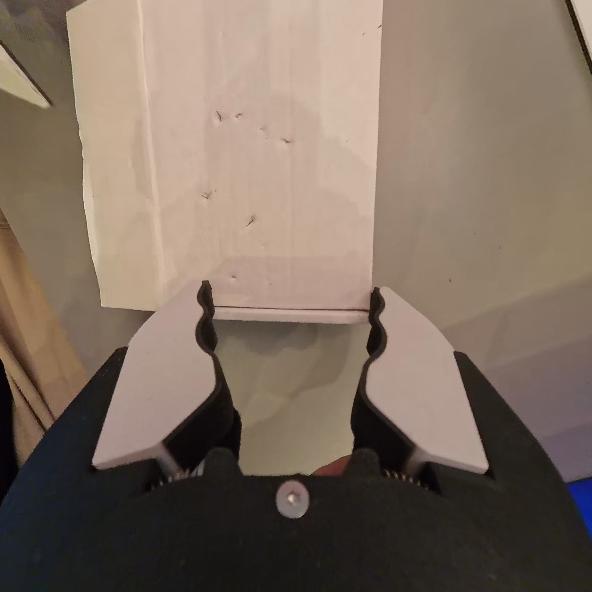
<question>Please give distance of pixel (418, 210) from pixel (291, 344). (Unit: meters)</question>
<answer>0.117</answer>
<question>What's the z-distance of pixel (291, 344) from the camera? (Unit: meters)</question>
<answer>0.193</answer>
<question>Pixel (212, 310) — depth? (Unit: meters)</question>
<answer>0.122</answer>
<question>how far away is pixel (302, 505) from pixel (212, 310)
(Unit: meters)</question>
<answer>0.089</answer>
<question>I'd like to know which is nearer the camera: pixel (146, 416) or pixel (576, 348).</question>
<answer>pixel (146, 416)</answer>
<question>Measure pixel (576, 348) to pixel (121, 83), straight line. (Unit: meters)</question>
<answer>0.287</answer>
